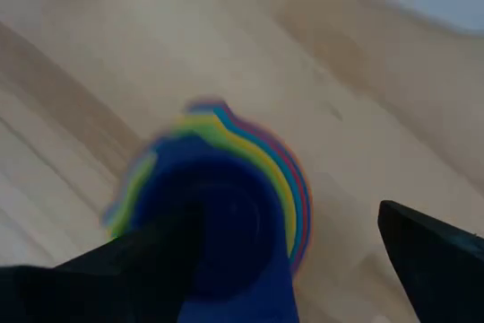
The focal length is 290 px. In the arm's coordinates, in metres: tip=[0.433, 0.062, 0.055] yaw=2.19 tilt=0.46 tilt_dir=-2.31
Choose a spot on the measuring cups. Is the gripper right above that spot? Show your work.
Measuring cups: pixel (221, 206)
Going straight down, the gripper lands at: (299, 214)
Offset right in the picture ≈ -0.028 m
Offset up in the picture ≈ 0.003 m
Picture right, in the arm's axes = (cos(yaw), sin(yaw)) = (cos(2.19), sin(2.19)) = (-0.580, 0.814)
Picture up, in the arm's axes = (-sin(yaw), cos(yaw)) = (-0.814, -0.580)
Move = offset right × picture right + offset up × picture up = -0.028 × (-0.580, 0.814) + 0.003 × (-0.814, -0.580) = (0.014, -0.025) m
New position = tip + move = (0.433, 0.062) + (0.014, -0.025) = (0.447, 0.037) m
Distance to move = √(0.014² + (-0.025)²) = 0.029 m
Lined up (within 0.02 m)? 0.029 ≥ 0.02, so no
